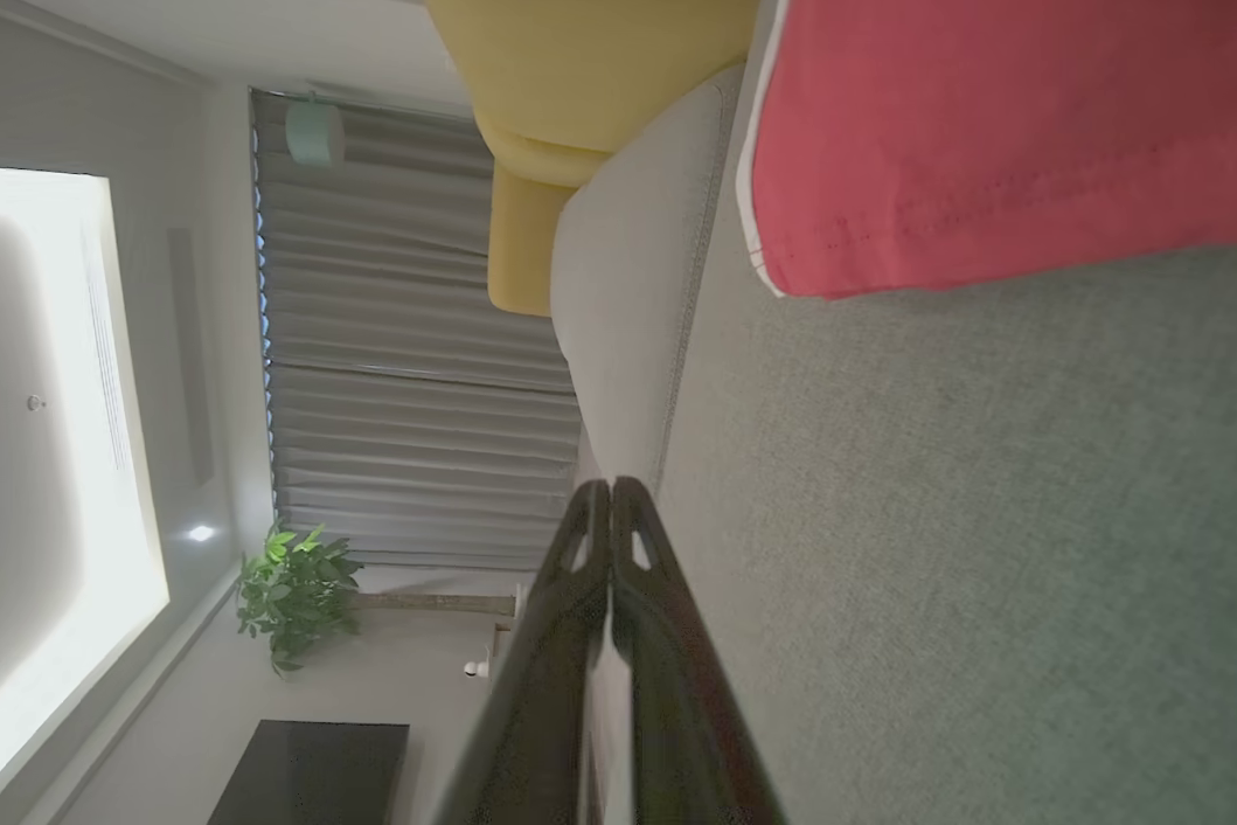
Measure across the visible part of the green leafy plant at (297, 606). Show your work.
Real span ≈ 72.0 cm
Edge pixels: (293, 669), (303, 538)
Apparent span = √((303 - 293)² + (669 - 538)²) = 131 px
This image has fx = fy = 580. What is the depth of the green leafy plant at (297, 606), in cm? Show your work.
Depth = focal length × real span / apparent span = 580 × 72.0 / 131 = 318.8 cm
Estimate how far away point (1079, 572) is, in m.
0.120
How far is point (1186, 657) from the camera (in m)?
0.100
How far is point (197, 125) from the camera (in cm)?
300.1
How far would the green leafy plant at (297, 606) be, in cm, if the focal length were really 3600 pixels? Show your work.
Depth = focal length × real span / apparent span = 3600 × 72.0 / 131 = 1978.6 cm
